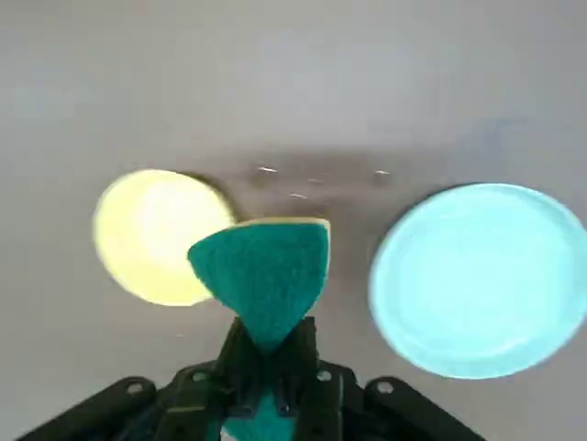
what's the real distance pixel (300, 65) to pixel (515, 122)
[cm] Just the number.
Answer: 17.8
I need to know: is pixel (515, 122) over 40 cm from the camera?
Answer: No
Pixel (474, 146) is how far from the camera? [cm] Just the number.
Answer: 29.0
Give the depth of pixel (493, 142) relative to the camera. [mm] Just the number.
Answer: 287
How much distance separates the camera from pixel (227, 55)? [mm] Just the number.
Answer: 290
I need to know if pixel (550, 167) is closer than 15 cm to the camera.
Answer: No
